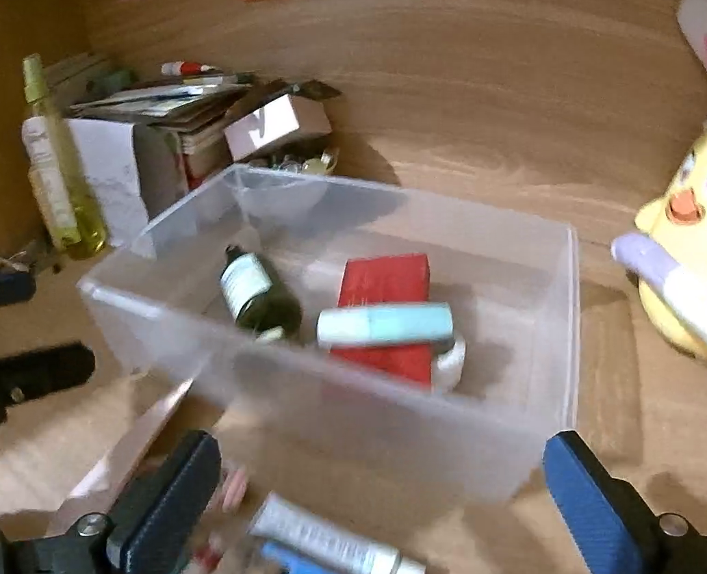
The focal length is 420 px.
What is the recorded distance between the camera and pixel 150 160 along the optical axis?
0.317 m

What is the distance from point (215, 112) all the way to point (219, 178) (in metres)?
0.084

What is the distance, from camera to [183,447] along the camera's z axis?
0.095 m

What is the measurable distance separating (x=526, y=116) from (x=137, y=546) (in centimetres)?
37.4

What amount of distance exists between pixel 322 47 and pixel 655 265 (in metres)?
0.328

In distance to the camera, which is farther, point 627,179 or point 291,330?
point 627,179

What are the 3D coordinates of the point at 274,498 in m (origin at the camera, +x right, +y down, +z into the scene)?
(-0.039, 0.099, 0.180)

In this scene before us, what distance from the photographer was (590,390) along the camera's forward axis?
0.745 ft

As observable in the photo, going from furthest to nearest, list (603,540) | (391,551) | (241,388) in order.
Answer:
(241,388) > (391,551) > (603,540)

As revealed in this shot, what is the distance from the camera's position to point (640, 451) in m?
0.188

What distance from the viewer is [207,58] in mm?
389

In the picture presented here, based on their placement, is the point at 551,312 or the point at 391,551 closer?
the point at 391,551

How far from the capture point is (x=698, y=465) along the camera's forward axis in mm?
172

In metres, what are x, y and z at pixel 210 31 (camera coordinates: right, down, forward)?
(-0.153, -0.272, 0.369)

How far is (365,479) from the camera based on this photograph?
0.194 meters

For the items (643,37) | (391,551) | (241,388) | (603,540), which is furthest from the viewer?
(643,37)

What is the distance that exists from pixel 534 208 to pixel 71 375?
37.4 centimetres

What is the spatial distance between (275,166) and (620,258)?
28.8 cm

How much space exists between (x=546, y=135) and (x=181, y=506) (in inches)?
14.34

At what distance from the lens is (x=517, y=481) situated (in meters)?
0.161

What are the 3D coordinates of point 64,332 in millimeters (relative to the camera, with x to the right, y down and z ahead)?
(-240, 32, 289)

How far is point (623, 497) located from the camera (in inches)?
2.68

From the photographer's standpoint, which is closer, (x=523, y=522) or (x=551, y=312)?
(x=523, y=522)
